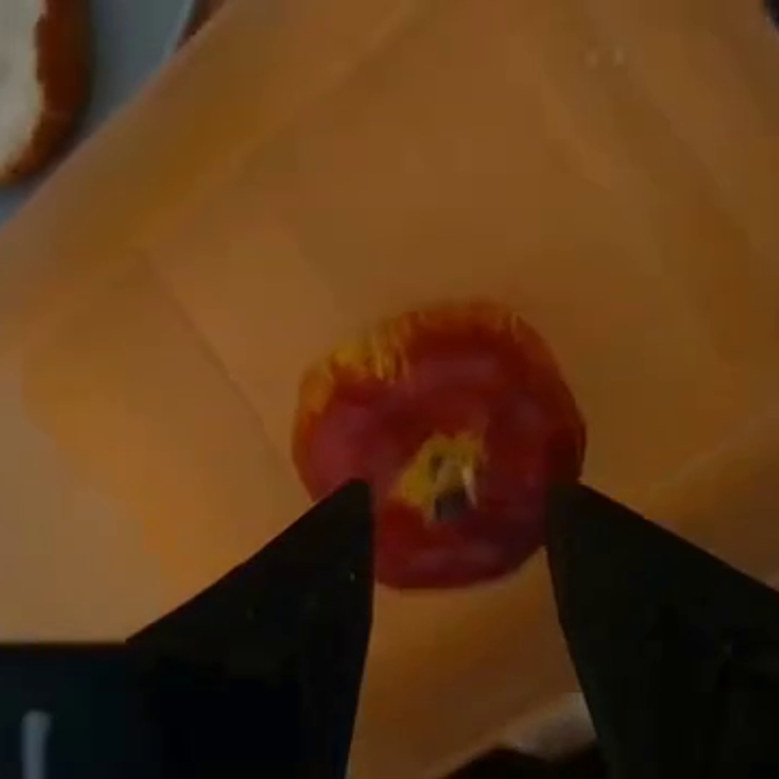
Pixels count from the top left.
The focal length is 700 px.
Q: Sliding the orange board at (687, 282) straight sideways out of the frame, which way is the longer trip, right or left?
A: left
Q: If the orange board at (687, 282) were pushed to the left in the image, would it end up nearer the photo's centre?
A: yes
